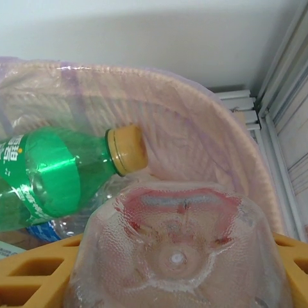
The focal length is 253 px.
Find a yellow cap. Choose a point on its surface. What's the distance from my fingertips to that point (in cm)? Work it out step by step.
Where the fingertips would meet: at (178, 243), depth ~ 9.4 cm
Yellow cap: at (128, 149), depth ~ 15.5 cm
Ahead = object depth - fingertip depth = 15.5 - 9.4 = 6.1 cm
Right of the fingertips ~ -3.0 cm
Down from the fingertips ~ -3.5 cm
Straight-line distance = sqrt(ahead**2 + right**2 + down**2) = sqrt(6.1**2 + (-3.0)**2 + (-3.5)**2) = 7.6 cm
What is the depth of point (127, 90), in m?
0.138
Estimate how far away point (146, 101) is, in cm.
14.0
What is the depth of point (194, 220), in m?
0.071
